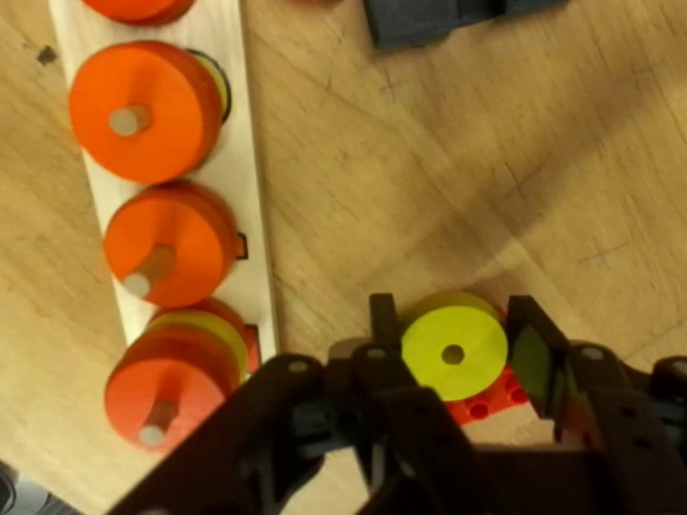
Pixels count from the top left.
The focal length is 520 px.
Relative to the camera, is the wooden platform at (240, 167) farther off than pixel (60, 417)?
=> nope
